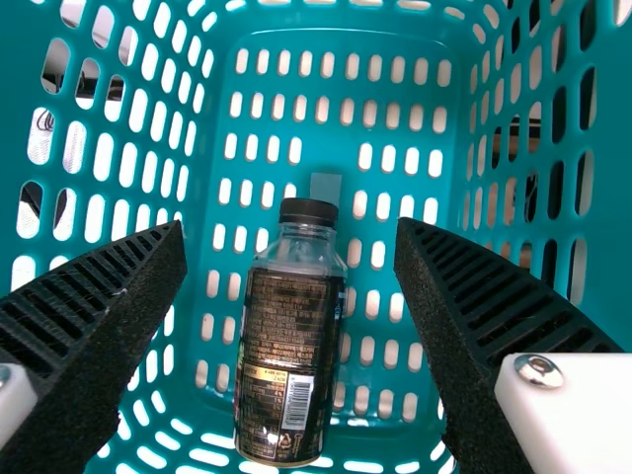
Q1. The surface at <607, 411> and the surface at <414, 62>: how much farther off is the second one? Roughly is fine.
A1. Roughly 9 inches

Q2. The surface at <126, 274> and the surface at <444, 61>: how much farther off is the second one? Roughly is fine.
A2. Roughly 8 inches

Q3. The coffee bottle at <289, 365> and the surface at <351, 187>: how much farther off is the second one? Roughly is fine.
A3. Roughly 3 inches

Q4. Compute the norm of the vector from the coffee bottle at <289, 365> to the surface at <126, 274>. Roughly is fine.
A4. Roughly 6 inches

Q5. What's the camera's distance to the surface at <482, 63>? Roughly is fine.
A5. Roughly 10 inches

Q6. What is the distance between the camera and the surface at <351, 118>? Roughly is fine.
A6. Roughly 12 inches

Q7. Quick check: how far is the surface at <444, 61> from the surface at <351, 118>? Roughly is fine.
A7. Roughly 3 inches

